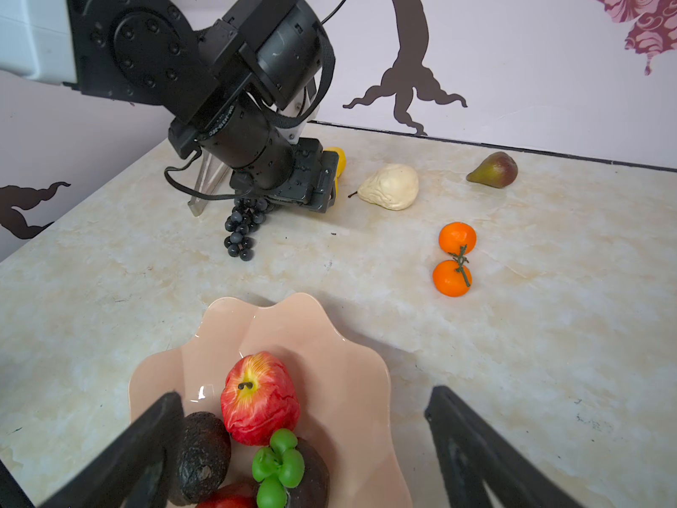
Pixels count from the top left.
jaw alignment to the dark bumpy avocado located at <205, 447>: 0.07 m left, 0.14 m down
the dark bumpy avocado located at <205, 447> axial distance ahead of gripper: 0.06 m
lateral move to align with the red apple located at <258, 397>: 0.04 m left
the fruit bowl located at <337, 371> distance from fingertips: 0.20 m
